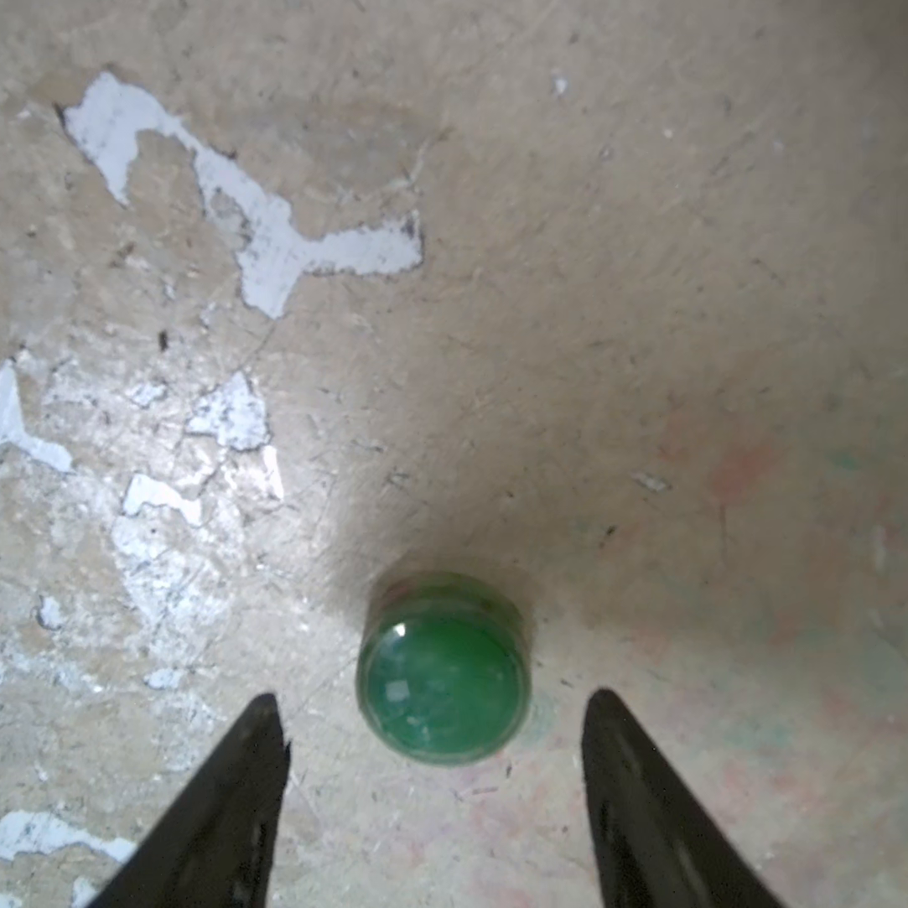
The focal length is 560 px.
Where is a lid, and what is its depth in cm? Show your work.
Location: (442, 668)
Edge pixels: (358, 660), (530, 677)
Span in pixels = √((530 − 358)² + (677 − 660)²) = 173 px
Physical span ≈ 3.2 cm
Distance from the camera = focal length × physical span / span in pixels = 560 × 3.2 / 173 = 10.4 cm
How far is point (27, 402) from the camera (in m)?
0.108
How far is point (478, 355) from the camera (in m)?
0.100
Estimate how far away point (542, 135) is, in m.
0.091
